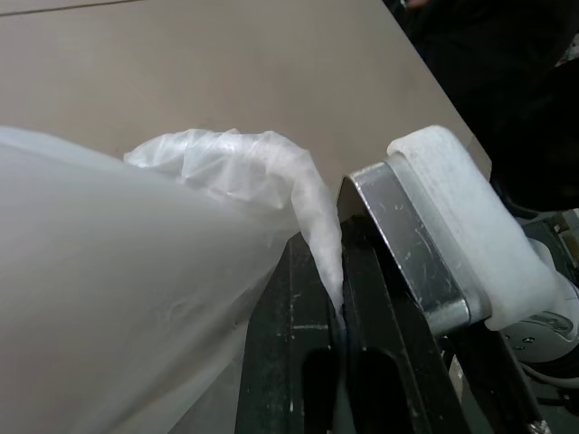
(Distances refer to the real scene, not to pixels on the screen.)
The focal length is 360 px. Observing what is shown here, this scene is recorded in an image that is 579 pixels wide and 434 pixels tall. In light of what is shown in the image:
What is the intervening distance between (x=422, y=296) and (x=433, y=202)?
1.9cm

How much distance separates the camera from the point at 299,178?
3.20 inches

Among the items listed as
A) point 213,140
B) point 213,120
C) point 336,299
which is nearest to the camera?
point 336,299

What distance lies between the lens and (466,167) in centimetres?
7.5

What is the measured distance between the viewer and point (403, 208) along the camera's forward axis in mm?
73

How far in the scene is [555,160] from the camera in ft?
2.782

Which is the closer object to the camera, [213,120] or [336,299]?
[336,299]

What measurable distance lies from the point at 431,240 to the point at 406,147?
0.022 m

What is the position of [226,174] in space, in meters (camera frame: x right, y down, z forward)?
(-0.016, -0.012, 0.093)

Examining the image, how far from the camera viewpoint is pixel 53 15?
196 mm

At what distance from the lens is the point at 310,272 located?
67 millimetres

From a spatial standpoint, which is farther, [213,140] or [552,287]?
[213,140]

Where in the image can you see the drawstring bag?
(137,298)

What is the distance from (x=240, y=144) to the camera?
0.306 ft

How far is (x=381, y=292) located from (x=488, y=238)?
2.5 centimetres

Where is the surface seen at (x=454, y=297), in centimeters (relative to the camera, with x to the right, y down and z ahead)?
(3.1, 1.5, 6.7)

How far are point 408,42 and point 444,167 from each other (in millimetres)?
706

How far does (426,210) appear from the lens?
0.072 m
